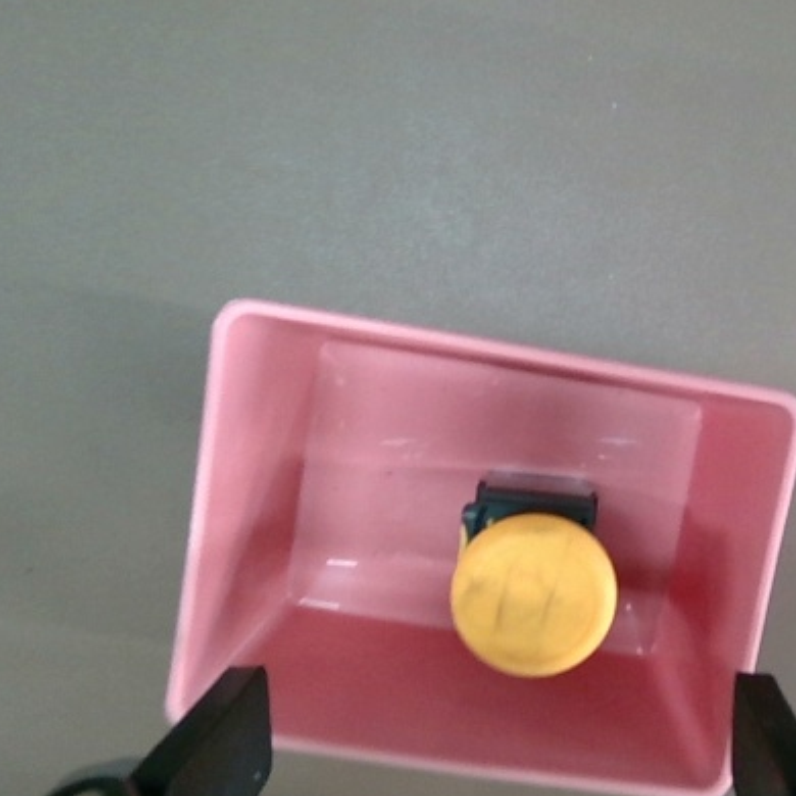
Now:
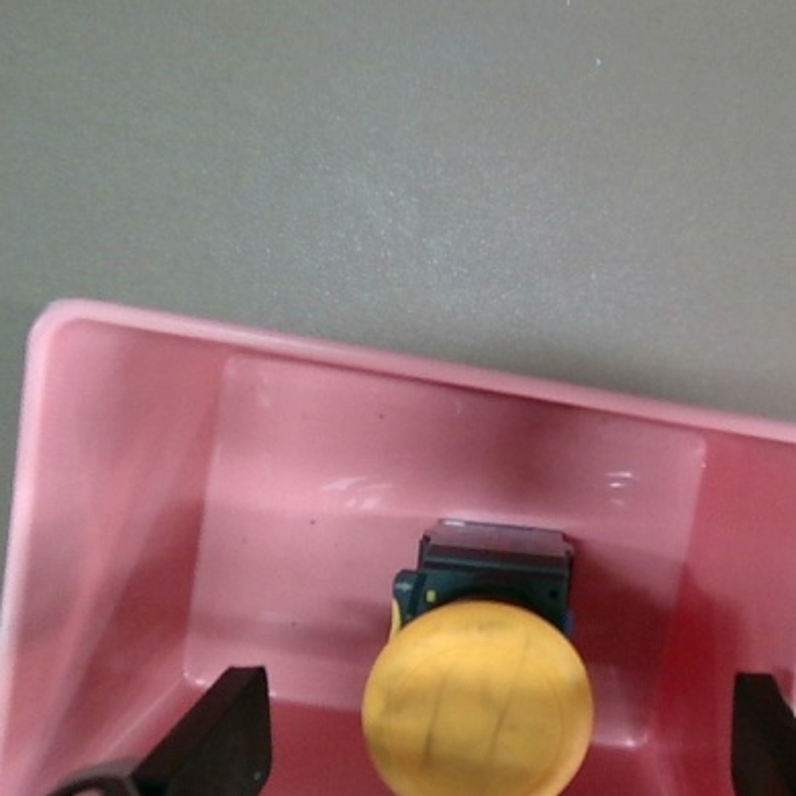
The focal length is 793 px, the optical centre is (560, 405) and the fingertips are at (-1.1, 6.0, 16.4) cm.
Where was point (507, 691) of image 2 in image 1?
[555, 575]
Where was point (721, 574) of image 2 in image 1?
[711, 513]
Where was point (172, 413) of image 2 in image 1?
[287, 386]
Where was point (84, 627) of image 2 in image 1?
[233, 552]
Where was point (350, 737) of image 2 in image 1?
[420, 642]
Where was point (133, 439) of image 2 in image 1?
[265, 407]
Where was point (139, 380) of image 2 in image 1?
[269, 361]
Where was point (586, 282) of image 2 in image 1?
[605, 281]
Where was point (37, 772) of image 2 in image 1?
[197, 668]
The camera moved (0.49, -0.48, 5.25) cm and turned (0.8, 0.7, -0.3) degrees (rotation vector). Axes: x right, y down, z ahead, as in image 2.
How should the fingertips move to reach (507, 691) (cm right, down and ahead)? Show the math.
Same point in image 1: (555, 575)
Lens distortion: small
Without the rotation = (555, 575) rotated by (-0.8, -0.7, 0.3) degrees = (544, 587)
Shift in y = 587 - 691 = -104 px
Pixels from centre = 587 - 405 = 182 px
Depth = (focal length × move down - pixels from centre × move ahead) / shift = (793 × (-0.48) - 182 × 5.25) / (-104) = (-380.64 - 955.5) / (-104) = -1336.14 / (-104) = 12.8 cm
Right of the camera = (x - centre x) × depth / focal length = (507 - 560) × 12.8 / 793 = -0.9 cm
Down from the camera = (y - centre y) × depth / focal length = (691 - 405) × 12.8 / 793 = 4.6 cm
Offset = (right, down, depth) - fingertips = (-0.9, 4.6, 12.8) - (-1.1, 6.0, 16.4) = (0.2, -1.4, -3.6) cm
Would closing now pinch that exact spot? maybe
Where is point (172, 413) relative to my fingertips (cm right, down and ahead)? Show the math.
Same point in image 1: (287, 386)
Lens distortion: small
Without the rotation = (287, 386) rotated by (-0.8, -0.7, 0.3) degrees = (276, 396)
Shift in x = 276 - 172 = 104 px
Pixels from centre = 276 - 560 = -284 px
Depth = (focal length × move right - pixels from centre × move ahead) / shift = (793 × 0.49 - (-284) × 5.25) / 104 = (388.57 - (-1491)) / 104 = 1879.57 / 104 = 18.1 cm
Right of the camera = (x - centre x) × depth / focal length = (172 - 560) × 18.1 / 793 = -8.9 cm
Down from the camera = (y - centre y) × depth / focal length = (413 - 405) × 18.1 / 793 = 0.2 cm
Offset = (right, down, depth) - fingertips = (-8.9, 0.2, 18.1) - (-1.1, 6.0, 16.4) = (-7.8, -5.8, 1.7) cm
Would closing now pinch that exact spot? no
